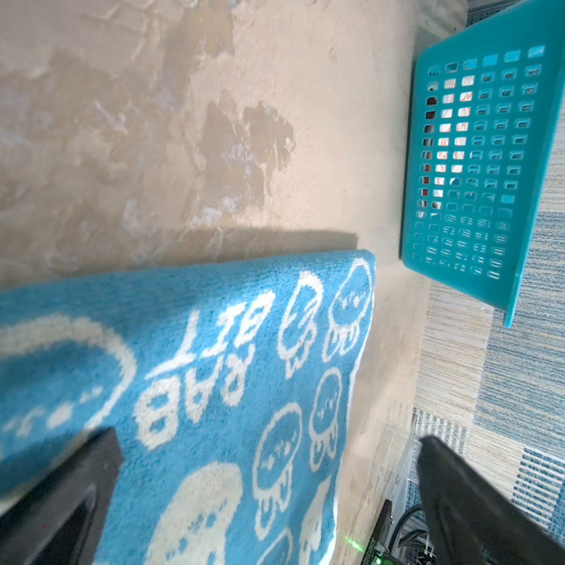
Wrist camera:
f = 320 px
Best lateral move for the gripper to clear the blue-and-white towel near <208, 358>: right.
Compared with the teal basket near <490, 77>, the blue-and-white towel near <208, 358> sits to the left in the photo.
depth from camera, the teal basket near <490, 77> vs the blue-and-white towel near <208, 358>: farther
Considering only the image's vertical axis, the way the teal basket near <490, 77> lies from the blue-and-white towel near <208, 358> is up.
